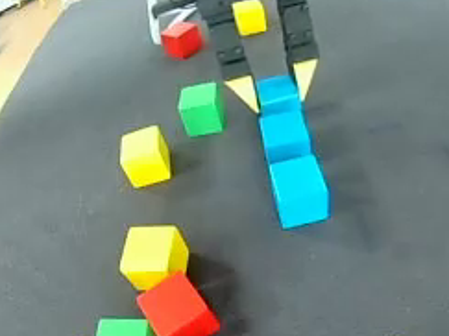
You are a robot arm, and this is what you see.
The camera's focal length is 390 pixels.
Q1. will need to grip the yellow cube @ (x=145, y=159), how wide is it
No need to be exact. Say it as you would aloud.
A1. four centimetres

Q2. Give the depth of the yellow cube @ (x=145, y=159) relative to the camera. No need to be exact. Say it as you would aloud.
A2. twenty-seven centimetres

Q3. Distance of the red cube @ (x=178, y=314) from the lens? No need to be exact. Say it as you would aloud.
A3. nineteen centimetres

